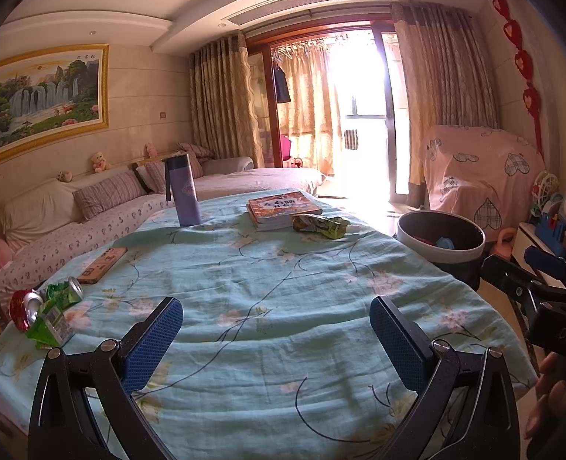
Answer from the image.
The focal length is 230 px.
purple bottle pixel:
column 183, row 193
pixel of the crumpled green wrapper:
column 319, row 227
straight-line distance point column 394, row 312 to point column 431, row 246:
30.9cm.
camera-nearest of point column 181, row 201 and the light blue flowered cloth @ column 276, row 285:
The light blue flowered cloth @ column 276, row 285.
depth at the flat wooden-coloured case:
40.2cm.
